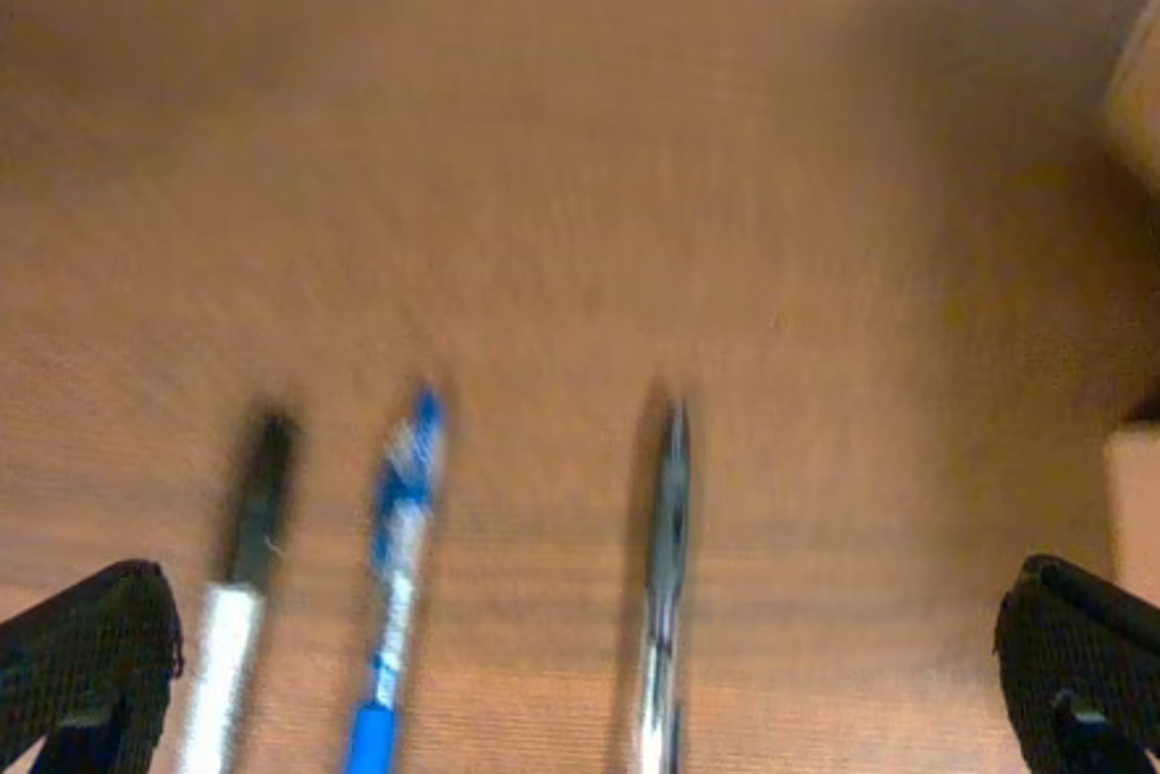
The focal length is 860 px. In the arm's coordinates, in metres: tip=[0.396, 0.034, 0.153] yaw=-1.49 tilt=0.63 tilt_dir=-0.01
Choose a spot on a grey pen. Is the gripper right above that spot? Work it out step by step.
Grey pen: pixel (667, 554)
Where the gripper would land: (565, 508)
Gap right in the image ≈ 0.030 m
Gap up in the image ≈ -0.012 m
Image right, in the arm's axes = (cos(yaw), sin(yaw)) = (cos(-1.49), sin(-1.49)) = (0.081, -0.997)
Image up, in the arm's axes = (-sin(yaw), cos(yaw)) = (0.997, 0.081)
Move = gap right × image right + gap up × image up = 0.030 × (0.081, -0.997) + (-0.012) × (0.997, 0.081) = (-0.010, -0.031) m
Goal = tip + move = (0.396, 0.034) + (-0.010, -0.031) = (0.386, 0.003) m
Length of the move = √((-0.010)² + (-0.031)²) = 0.033 m
Lined up (within 0.02 m)? 0.033 ≥ 0.02, so no
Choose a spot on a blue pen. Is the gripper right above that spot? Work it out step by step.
Blue pen: pixel (410, 473)
Where the gripper would land: (565, 508)
Gap right in the image ≈ -0.044 m
Gap up in the image ≈ 0.011 m
Image right, in the arm's axes = (cos(yaw), sin(yaw)) = (cos(-1.49), sin(-1.49)) = (0.081, -0.997)
Image up, in the arm's axes = (-sin(yaw), cos(yaw)) = (0.997, 0.081)
Move = gap right × image right + gap up × image up = -0.044 × (0.081, -0.997) + 0.011 × (0.997, 0.081) = (0.007, 0.045) m
Goal = tip + move = (0.396, 0.034) + (0.007, 0.045) = (0.403, 0.079) m
Length of the move = √(0.007² + 0.045²) = 0.046 m
Lined up (within 0.02 m)? 0.046 ≥ 0.02, so no
